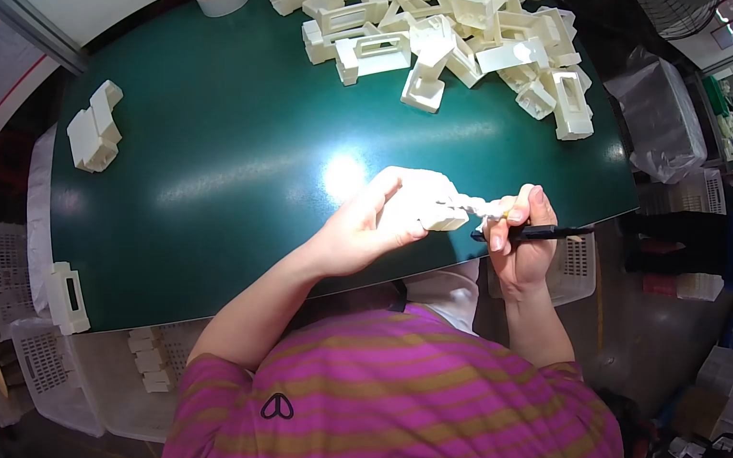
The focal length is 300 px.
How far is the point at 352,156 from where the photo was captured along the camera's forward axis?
1.237 feet

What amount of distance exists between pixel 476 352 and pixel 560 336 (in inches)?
5.14

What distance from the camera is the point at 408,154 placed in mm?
385

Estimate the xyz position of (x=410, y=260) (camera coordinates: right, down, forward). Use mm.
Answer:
(56, 40, 374)

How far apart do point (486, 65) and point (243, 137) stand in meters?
0.367

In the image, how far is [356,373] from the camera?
0.232m

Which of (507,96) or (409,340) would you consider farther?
(507,96)

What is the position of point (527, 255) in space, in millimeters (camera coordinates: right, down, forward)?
(150, 24, 246)

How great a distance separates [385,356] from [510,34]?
52.4 centimetres

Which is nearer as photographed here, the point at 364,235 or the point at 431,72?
the point at 364,235

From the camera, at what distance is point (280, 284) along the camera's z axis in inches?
10.53

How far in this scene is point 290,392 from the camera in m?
0.209

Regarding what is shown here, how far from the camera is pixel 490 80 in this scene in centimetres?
40.4

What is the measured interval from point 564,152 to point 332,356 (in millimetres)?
469

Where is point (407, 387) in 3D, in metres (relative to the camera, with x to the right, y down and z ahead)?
(0.034, 0.133, 0.221)

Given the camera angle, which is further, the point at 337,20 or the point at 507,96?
the point at 507,96

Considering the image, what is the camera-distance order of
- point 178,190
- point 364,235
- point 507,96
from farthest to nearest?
point 507,96, point 178,190, point 364,235

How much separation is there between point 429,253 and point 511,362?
172 mm

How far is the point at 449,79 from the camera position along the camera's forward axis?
0.399 m

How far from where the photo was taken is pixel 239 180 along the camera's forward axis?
14.29 inches

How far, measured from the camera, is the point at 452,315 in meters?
0.486

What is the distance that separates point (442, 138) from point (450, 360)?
0.290m

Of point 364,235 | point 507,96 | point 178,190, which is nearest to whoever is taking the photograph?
point 364,235
